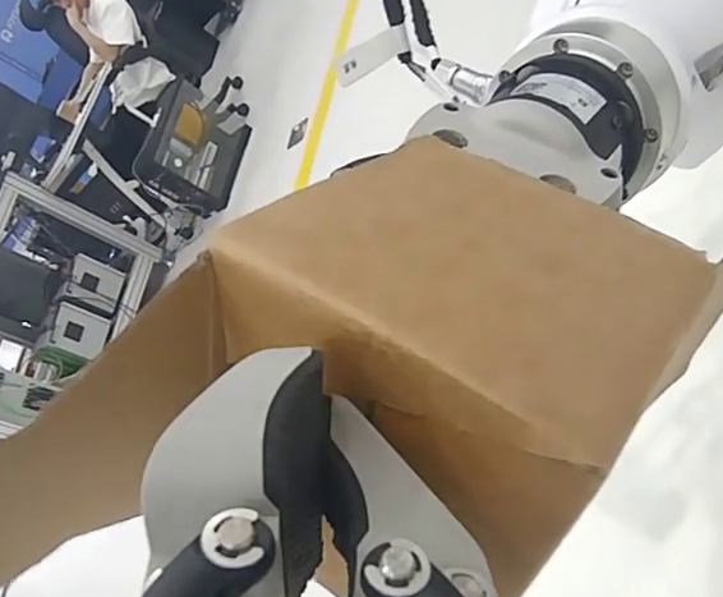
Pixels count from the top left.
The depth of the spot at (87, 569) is 256 cm.
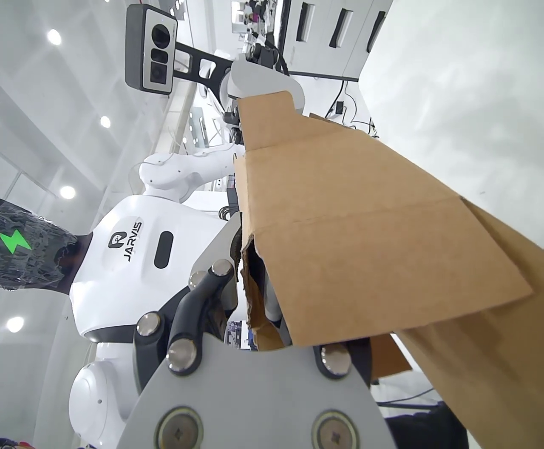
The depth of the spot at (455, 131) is 28 cm.
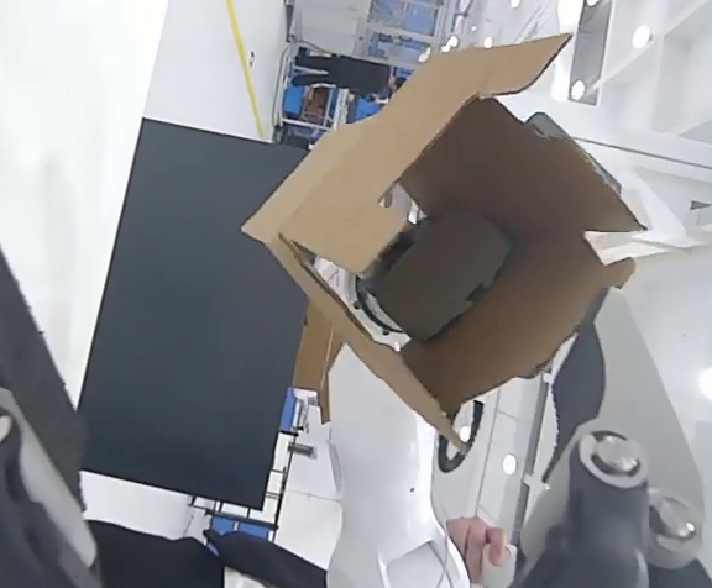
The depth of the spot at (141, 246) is 115 cm.
